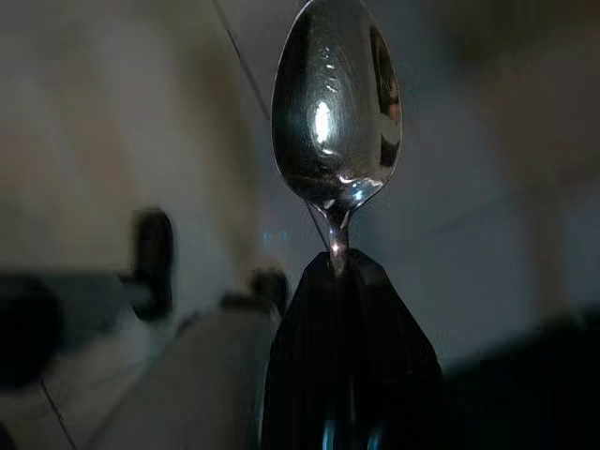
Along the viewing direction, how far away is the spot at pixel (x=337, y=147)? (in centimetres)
10.8 cm
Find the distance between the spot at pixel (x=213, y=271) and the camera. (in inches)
26.9 in
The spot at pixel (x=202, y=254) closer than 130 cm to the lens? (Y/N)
Y
